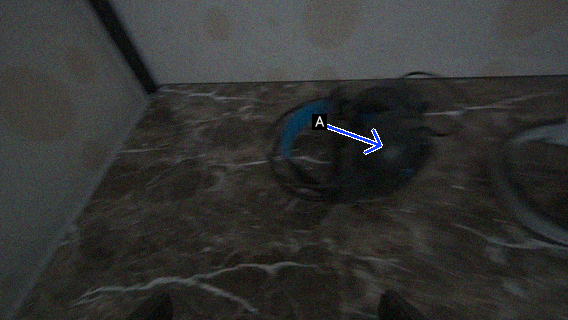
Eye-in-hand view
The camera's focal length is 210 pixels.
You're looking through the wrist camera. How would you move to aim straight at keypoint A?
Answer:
Right 0.121 metres, up 0.018 metres.
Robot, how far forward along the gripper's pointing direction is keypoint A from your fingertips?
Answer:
About 0.165 metres.
